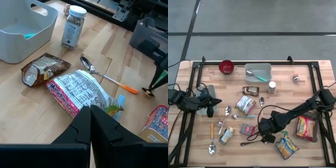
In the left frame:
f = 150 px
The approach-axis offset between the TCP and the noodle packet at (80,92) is 15 centimetres.
